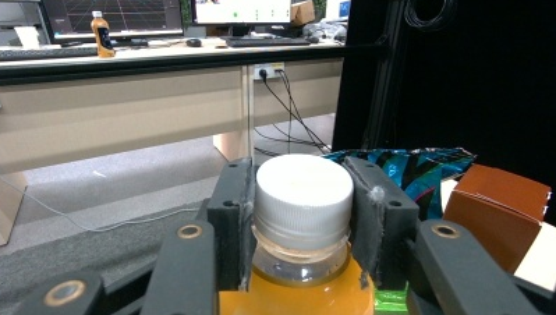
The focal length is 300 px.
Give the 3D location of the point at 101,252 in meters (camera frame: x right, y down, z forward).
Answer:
(-0.703, 0.380, 1.178)

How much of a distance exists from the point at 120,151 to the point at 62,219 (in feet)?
1.464

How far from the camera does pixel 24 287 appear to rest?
3.358 ft

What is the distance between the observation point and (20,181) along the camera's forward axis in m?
1.558

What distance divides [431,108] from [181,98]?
1079 mm

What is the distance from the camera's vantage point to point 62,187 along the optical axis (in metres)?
1.645

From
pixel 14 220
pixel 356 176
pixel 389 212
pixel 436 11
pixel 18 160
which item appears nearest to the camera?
pixel 389 212

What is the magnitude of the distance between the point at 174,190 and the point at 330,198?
1.693m

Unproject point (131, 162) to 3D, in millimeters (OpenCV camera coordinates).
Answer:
(-946, 32, 1932)

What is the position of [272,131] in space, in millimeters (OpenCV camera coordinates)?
(-43, -194, 2282)

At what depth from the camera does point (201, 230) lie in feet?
0.227

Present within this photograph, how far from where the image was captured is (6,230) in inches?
49.10

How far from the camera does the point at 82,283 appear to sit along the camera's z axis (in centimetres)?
5.5

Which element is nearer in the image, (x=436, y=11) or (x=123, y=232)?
(x=436, y=11)

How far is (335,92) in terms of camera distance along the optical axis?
1773mm

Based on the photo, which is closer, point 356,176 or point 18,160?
point 356,176

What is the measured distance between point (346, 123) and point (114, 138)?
1039 millimetres

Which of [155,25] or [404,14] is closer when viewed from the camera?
[404,14]

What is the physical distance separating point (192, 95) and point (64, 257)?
2.774 ft

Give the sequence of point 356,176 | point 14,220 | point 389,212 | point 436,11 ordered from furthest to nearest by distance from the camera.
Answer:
point 14,220 > point 436,11 > point 356,176 > point 389,212

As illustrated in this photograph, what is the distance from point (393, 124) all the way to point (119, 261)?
129.3 cm

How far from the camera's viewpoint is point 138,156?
6.562 ft

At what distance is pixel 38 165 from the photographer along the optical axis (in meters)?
1.208
